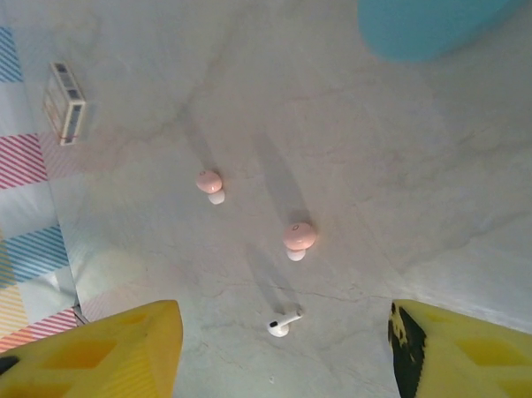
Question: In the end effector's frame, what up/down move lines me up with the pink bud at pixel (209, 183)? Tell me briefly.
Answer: You'd move 3.6 centimetres down.

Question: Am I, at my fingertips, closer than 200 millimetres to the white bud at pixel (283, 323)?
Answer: yes

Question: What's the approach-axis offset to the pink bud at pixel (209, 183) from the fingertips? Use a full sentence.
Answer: The fingertips would draw even with the pink bud at pixel (209, 183) after a forward move of 15.8 centimetres.

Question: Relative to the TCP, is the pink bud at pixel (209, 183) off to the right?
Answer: no

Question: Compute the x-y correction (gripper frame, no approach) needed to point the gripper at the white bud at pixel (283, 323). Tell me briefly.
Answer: Move 0.1 centimetres right and 11.4 centimetres down.

